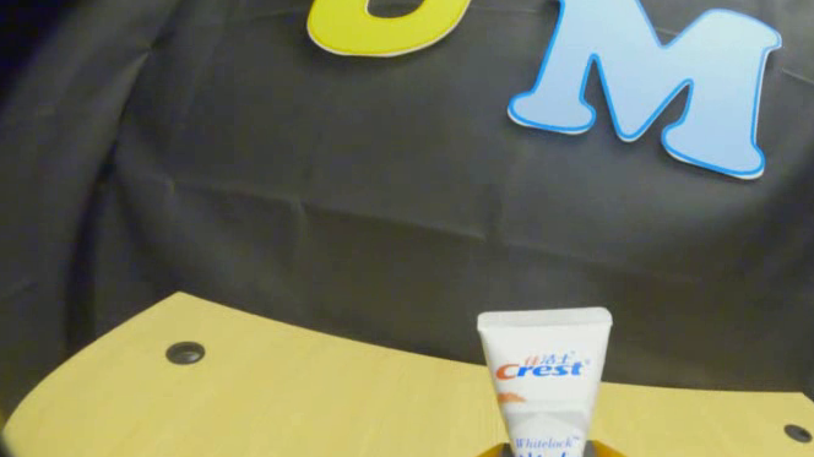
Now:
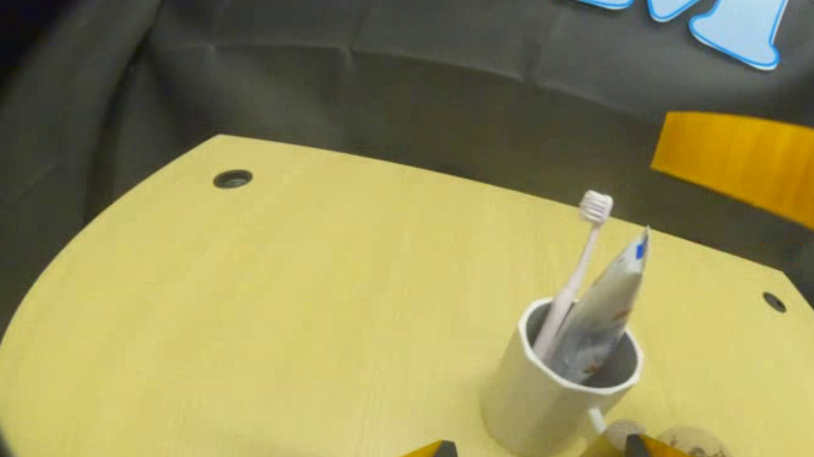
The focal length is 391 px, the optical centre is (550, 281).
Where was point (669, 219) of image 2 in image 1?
[673, 370]
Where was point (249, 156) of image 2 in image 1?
[203, 325]
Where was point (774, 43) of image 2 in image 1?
[756, 142]
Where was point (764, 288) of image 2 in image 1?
[785, 421]
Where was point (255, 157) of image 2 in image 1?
[209, 327]
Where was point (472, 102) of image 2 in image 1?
[433, 266]
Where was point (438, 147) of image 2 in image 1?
[404, 318]
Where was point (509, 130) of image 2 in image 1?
[478, 295]
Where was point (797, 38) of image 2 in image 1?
[779, 128]
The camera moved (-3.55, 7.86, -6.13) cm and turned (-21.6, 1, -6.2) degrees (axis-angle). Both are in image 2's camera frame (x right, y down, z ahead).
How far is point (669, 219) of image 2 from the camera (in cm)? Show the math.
In image 1: (673, 370)
Lens distortion: too large to triangulate
Estimated depth ~ 68.1 cm
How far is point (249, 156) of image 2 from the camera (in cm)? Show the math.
In image 1: (203, 325)
Lens distortion: too large to triangulate
Estimated depth ~ 46.2 cm
